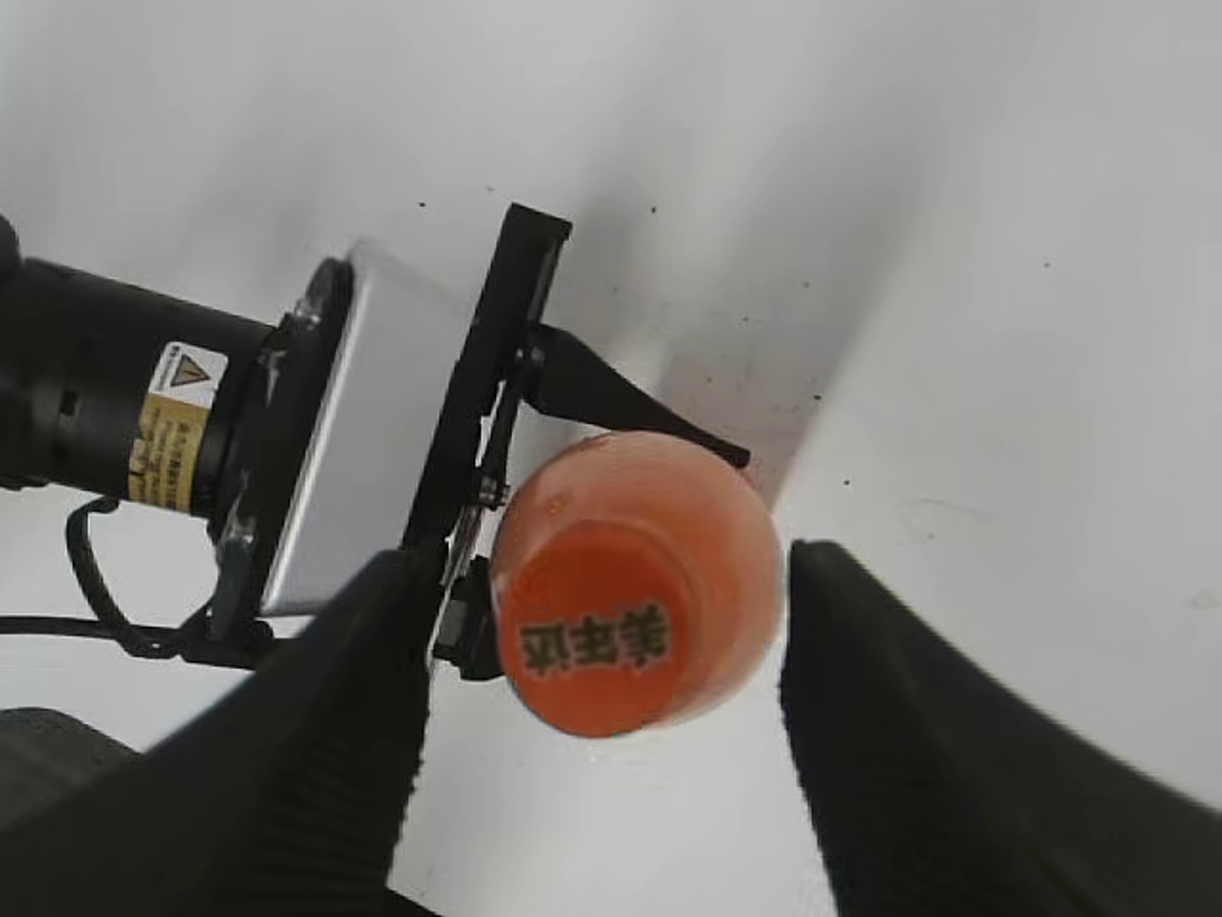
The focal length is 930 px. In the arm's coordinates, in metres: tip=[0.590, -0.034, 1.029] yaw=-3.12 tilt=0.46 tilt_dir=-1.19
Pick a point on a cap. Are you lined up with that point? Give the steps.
Cap: pixel (592, 648)
Going straight down, the gripper lands at: (617, 605)
Error right in the picture ≈ -0.003 m
Error up in the picture ≈ -0.006 m
Picture right, in the arm's axes = (cos(yaw), sin(yaw)) = (cos(-3.12), sin(-3.12)) = (-1.000, -0.022)
Picture up, in the arm's axes = (-sin(yaw), cos(yaw)) = (0.022, -1.000)
Move = error right × picture right + error up × picture up = -0.003 × (-1.000, -0.022) + (-0.006) × (0.022, -1.000) = (0.003, 0.006) m
New position = tip + move = (0.590, -0.034) + (0.003, 0.006) = (0.593, -0.028) m
Length of the move = √(0.003² + 0.006²) = 0.007 m
Lined up (within 0.02 m)? 0.007 < 0.02, so yes
